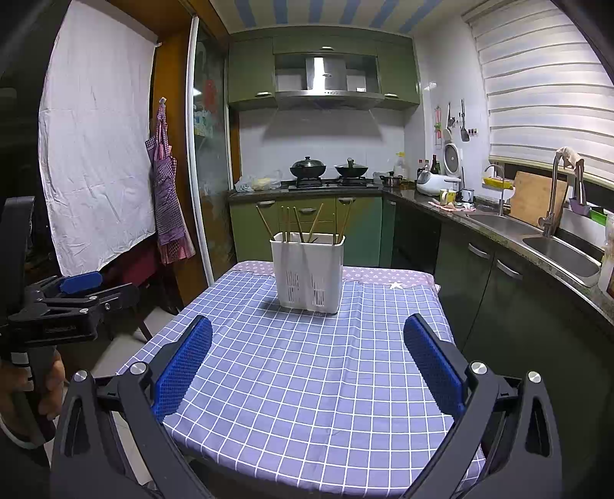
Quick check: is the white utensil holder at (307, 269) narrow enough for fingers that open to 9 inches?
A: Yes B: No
A: Yes
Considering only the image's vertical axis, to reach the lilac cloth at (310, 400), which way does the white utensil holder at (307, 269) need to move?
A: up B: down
B: down
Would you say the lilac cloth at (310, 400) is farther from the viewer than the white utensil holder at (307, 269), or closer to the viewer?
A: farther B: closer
B: closer
